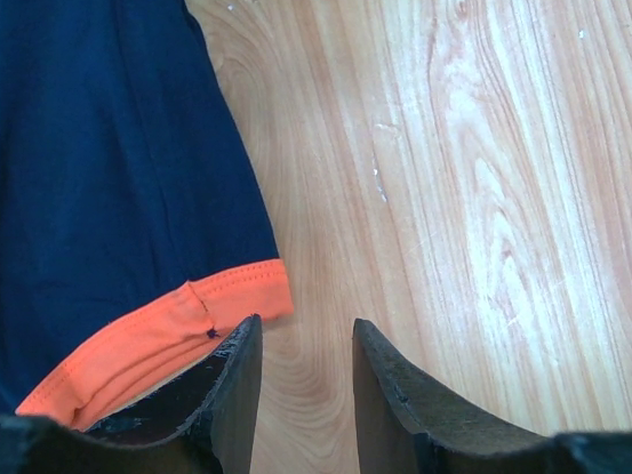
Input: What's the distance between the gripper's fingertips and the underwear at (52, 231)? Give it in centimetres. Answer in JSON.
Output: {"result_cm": 11.3}
